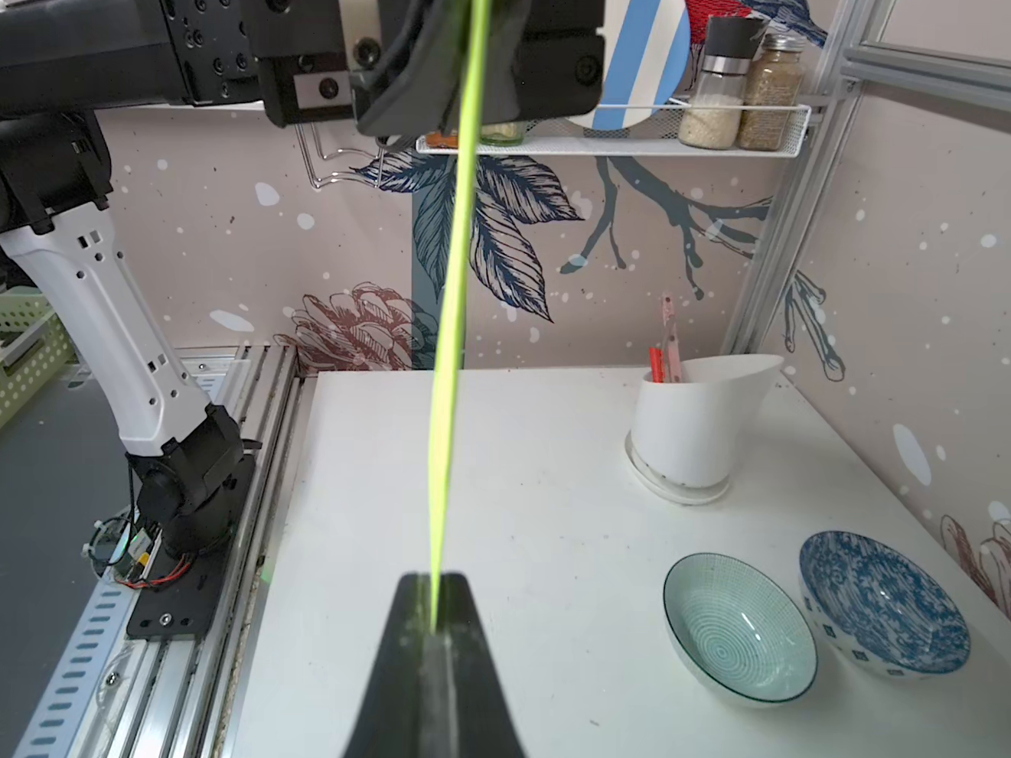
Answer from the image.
(1) Moving the blue patterned bowl at pixel (883, 612) toward the white cup: up or down, as seen in the picture?
Solution: up
(2) From the camera's view, compared with the blue patterned bowl at pixel (883, 612), is the white cup right or left?
Solution: left
(3) Given the pale teal bowl at pixel (741, 631), is the white cup down or up from it in the picture?
Solution: up
(4) Would moving the pale teal bowl at pixel (741, 631) left or right bring it to the horizontal centre of the image?
Solution: left
